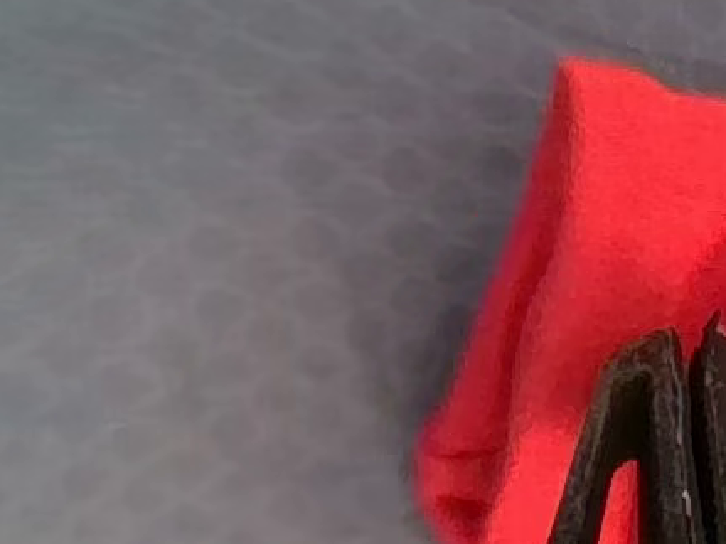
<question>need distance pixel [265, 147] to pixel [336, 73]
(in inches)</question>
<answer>0.6 inches</answer>
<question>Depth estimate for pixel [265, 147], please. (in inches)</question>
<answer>6.2 inches</answer>
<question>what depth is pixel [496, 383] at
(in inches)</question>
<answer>6.2 inches</answer>
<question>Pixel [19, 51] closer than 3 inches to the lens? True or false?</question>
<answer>false</answer>
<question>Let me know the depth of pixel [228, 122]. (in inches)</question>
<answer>6.2 inches</answer>
